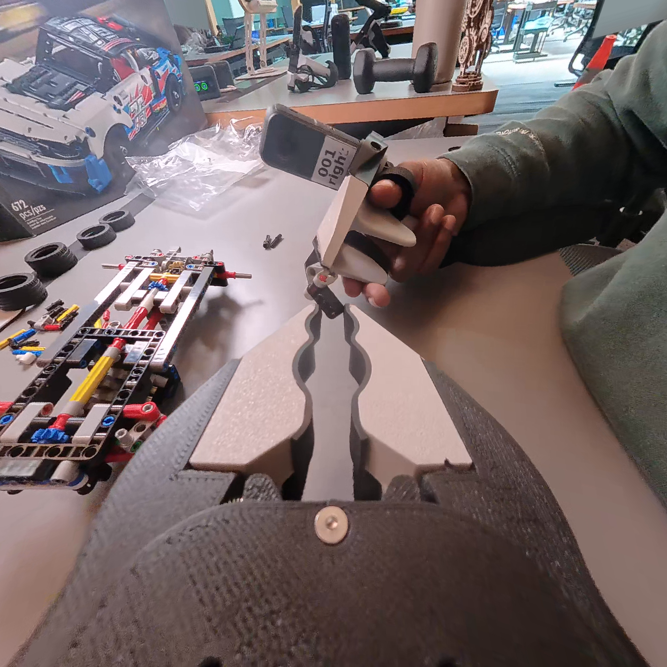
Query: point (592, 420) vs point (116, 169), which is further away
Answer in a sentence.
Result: Ranking point (592, 420) and point (116, 169) by depth, the farther comes out as point (116, 169).
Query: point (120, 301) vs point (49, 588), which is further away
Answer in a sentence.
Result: Ranking point (120, 301) and point (49, 588) by depth, the farther comes out as point (120, 301).
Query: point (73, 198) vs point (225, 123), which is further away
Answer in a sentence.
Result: Ranking point (73, 198) and point (225, 123) by depth, the farther comes out as point (225, 123).
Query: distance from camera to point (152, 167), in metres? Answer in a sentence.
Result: Measured from the camera, point (152, 167) is 0.463 m away.
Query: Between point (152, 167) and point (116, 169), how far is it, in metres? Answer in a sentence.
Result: The distance of point (116, 169) from point (152, 167) is about 0.070 m.
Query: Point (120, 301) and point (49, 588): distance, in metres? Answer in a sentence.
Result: Going straight from point (120, 301) to point (49, 588) covers 0.169 m.
